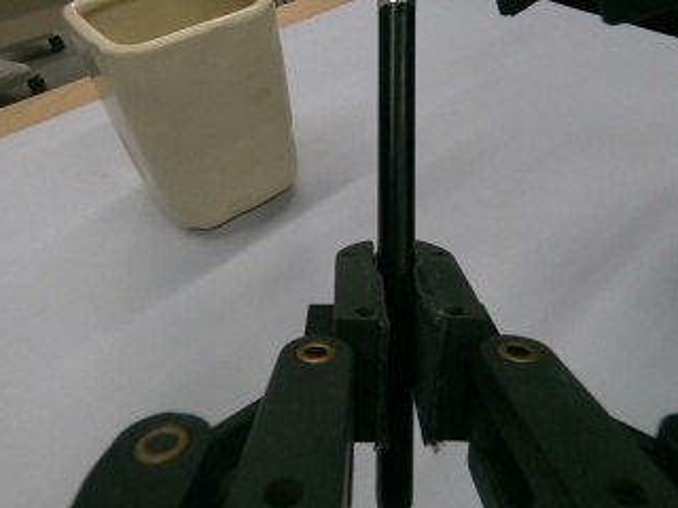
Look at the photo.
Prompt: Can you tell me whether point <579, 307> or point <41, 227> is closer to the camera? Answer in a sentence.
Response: Point <579, 307> is in front.

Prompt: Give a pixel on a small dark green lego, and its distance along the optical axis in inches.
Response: I can't spot any small dark green lego.

